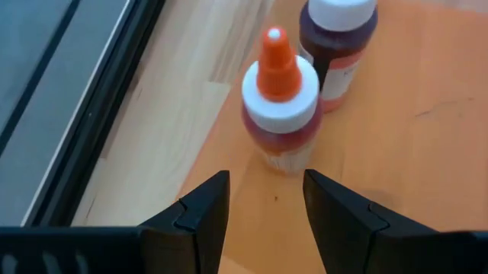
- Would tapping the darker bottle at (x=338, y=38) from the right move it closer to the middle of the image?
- yes
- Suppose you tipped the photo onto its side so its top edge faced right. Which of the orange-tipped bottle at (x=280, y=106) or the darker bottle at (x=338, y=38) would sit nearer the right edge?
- the darker bottle
